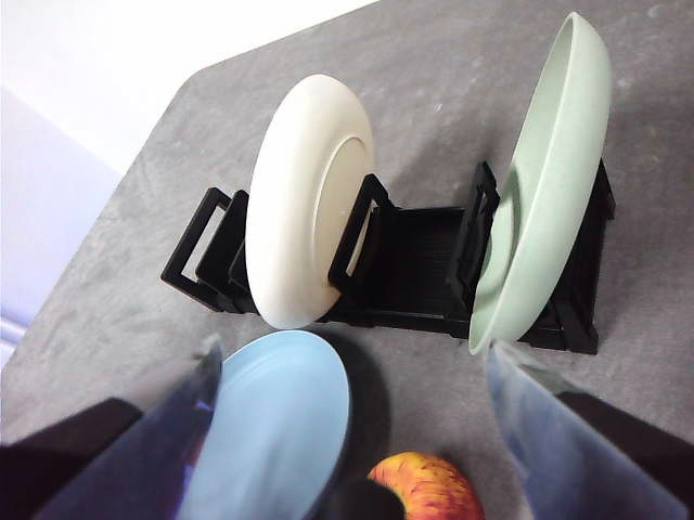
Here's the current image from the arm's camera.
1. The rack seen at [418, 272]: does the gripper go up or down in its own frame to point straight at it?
down
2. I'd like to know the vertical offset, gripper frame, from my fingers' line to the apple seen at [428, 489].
down 14.0 cm
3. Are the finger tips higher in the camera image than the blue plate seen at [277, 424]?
yes
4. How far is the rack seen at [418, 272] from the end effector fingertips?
29.7 cm
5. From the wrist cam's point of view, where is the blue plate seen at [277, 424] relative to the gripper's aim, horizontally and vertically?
left 6.7 cm and down 21.5 cm
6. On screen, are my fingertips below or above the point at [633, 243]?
below
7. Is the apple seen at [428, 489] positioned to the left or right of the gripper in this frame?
right
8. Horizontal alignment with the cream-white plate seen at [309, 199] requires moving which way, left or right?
left
